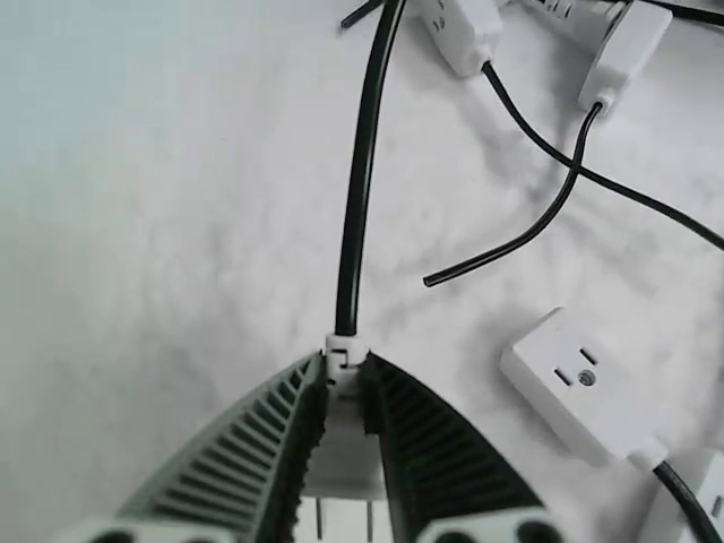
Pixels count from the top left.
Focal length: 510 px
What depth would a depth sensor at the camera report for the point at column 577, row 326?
About 7.5 inches from the camera.
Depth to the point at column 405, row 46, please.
10.9 inches, roughly.
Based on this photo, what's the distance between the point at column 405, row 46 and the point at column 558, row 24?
Just about 3.4 inches.
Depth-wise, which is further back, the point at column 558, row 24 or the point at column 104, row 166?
That would be the point at column 558, row 24.
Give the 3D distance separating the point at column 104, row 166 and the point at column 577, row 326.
8.4 inches or so.
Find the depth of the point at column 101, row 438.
7.1 inches, roughly.
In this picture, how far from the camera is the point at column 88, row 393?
Close to 7.4 inches.
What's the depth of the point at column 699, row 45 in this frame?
Maybe 11.2 inches.
